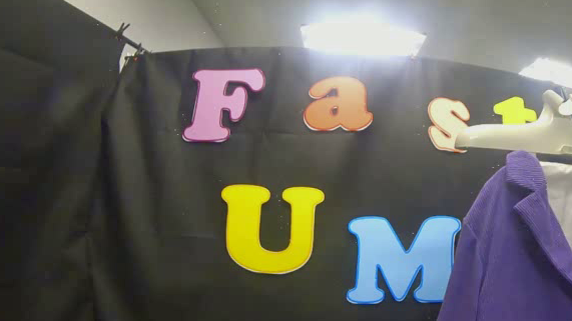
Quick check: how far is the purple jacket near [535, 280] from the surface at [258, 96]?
977 mm
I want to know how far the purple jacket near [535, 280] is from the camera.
331 mm
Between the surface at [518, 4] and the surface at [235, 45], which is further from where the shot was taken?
the surface at [235, 45]
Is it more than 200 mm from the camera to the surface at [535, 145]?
yes
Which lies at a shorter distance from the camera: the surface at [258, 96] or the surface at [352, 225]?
the surface at [352, 225]
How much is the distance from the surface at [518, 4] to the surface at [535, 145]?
2446 mm
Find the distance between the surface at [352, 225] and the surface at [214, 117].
588 mm
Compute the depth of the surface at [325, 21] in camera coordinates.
2671 mm
